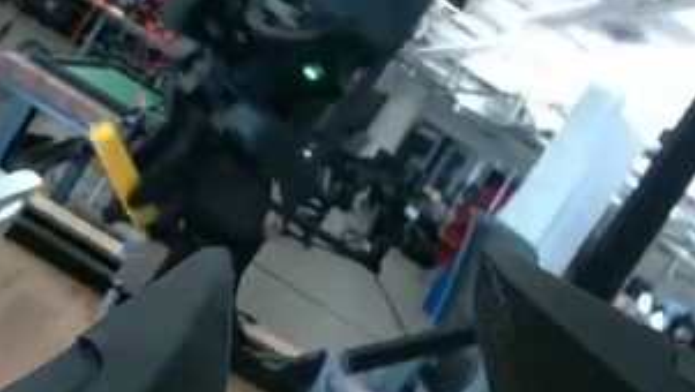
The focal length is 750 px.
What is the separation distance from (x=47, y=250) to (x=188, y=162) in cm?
31.2

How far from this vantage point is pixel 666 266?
449.3 centimetres

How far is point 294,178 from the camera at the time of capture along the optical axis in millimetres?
473

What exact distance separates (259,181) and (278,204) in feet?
0.064

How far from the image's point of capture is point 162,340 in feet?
0.244

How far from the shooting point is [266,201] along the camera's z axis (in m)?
0.492

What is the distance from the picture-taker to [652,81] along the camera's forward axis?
13.971ft

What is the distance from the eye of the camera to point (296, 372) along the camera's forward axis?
76.6 cm

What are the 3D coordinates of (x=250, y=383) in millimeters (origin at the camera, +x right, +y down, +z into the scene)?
(-98, 187, 752)

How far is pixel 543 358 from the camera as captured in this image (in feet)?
0.290

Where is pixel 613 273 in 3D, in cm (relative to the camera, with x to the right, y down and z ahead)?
(26.4, 7.6, 77.0)

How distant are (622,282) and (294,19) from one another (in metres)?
0.484

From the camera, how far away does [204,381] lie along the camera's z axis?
3.22 inches

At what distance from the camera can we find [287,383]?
2.498 ft

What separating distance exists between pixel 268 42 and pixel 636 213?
473 millimetres

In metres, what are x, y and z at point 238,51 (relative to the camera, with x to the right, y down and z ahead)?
(-0.067, -0.089, 0.454)

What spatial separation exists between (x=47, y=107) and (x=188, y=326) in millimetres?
1703

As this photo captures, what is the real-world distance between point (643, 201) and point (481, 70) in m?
3.764
